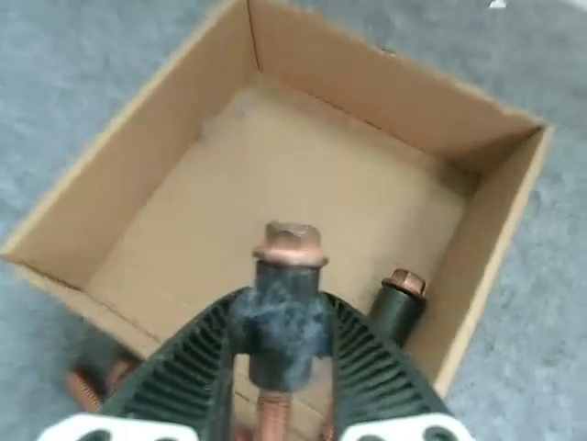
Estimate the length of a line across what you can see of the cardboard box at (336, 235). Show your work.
Physical size ~ 15.5 cm
Opposite edges: (107, 129), (483, 303)
Size in pixels = sqrt((483 - 107)**2 + (303 - 129)**2) = 414 px
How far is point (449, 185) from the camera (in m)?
0.22
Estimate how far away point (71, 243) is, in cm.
16.9
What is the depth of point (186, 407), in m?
0.08
